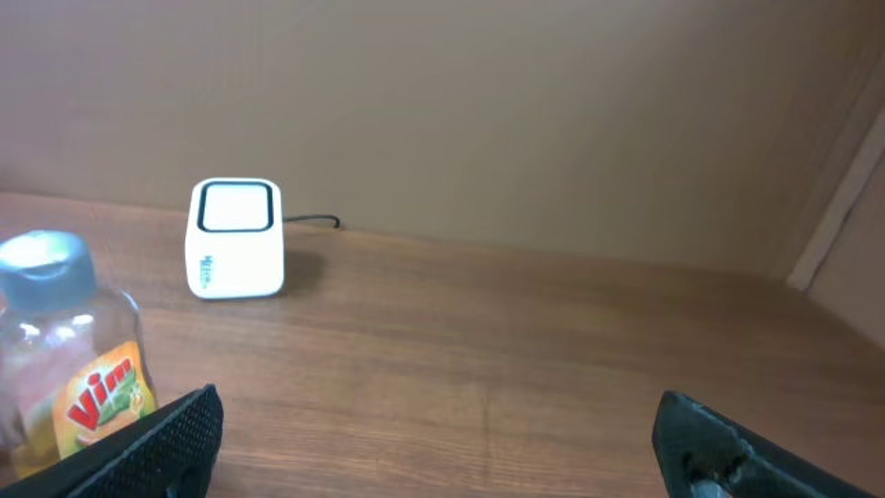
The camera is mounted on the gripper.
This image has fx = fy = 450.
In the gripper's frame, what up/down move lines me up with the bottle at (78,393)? Down 0.071 m.
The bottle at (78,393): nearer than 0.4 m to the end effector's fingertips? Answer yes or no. Yes.
